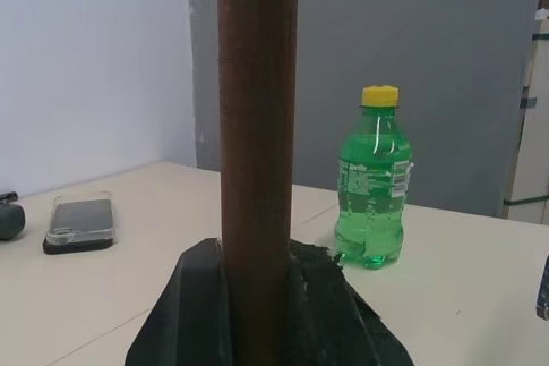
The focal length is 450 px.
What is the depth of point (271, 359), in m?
0.081
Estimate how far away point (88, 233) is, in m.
0.509
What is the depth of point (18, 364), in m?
0.298
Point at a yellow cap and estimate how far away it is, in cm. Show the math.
Pixel: (376, 96)
Edges: (362, 96), (399, 96)
Span in the image = 399 - 362 = 37 px
Real span ≈ 2.9 cm
Distance from the camera = focal length × real span / span in the image = 450 × 2.9 / 37 = 35.3 cm
